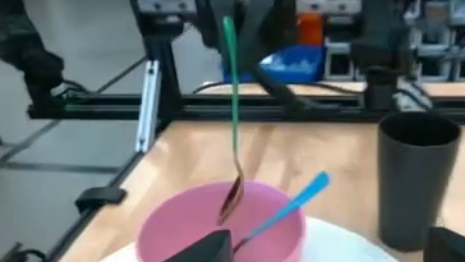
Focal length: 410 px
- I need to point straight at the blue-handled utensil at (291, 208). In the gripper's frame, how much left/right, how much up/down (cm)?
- 0.5 cm to the left and 10.7 cm down.
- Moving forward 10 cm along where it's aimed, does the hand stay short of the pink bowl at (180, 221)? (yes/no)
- Yes.
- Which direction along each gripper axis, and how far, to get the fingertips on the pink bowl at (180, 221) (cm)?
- 11.4 cm to the left, 13.1 cm down and 26.6 cm forward.
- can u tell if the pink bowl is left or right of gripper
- Left.
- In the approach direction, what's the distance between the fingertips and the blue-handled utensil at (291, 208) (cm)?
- 24.5 cm.
